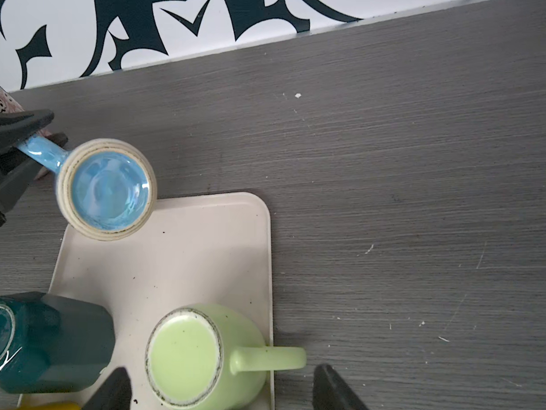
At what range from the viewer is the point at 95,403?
0.069 metres

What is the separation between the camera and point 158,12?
1.477ft

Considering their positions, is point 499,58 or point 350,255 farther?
point 499,58

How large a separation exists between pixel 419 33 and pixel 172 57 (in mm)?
381

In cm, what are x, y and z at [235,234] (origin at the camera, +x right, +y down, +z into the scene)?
(-4.5, 3.2, 33.6)

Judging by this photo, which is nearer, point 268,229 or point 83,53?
point 268,229

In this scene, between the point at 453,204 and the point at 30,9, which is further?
the point at 30,9

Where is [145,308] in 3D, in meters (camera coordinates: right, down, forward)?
(-0.144, 0.109, 0.313)

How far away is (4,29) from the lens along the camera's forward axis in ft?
1.465

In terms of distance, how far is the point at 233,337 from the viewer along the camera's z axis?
20.8 cm

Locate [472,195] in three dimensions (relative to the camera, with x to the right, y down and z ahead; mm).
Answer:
(192, -8, 332)

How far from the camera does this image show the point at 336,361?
11.00 inches

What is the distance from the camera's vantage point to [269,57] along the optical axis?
1.480 feet

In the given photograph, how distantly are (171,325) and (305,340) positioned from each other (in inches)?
5.44

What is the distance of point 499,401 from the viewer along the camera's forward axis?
26.1 cm

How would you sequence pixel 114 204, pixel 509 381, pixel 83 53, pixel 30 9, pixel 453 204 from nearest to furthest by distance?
pixel 114 204 < pixel 509 381 < pixel 453 204 < pixel 30 9 < pixel 83 53

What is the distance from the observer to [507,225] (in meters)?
0.316

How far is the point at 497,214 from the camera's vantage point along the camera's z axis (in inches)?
12.65

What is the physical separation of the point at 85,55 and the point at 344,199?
1.687 feet

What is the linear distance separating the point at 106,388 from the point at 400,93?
0.413m

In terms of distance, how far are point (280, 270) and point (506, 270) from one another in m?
0.197

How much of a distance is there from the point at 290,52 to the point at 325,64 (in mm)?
57

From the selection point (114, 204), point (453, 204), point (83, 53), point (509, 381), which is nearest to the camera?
point (114, 204)
